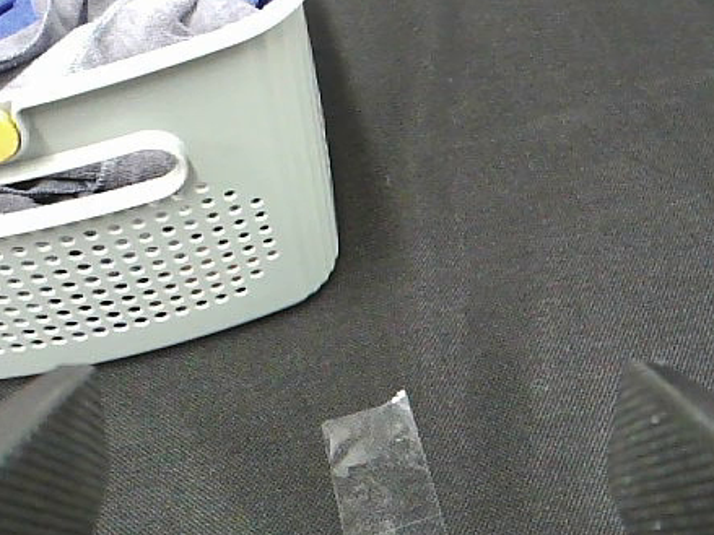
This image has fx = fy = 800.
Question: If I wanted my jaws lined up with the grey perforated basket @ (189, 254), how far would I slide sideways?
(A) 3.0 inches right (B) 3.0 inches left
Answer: (B)

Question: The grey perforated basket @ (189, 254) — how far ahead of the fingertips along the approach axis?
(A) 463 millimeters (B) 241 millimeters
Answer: (B)

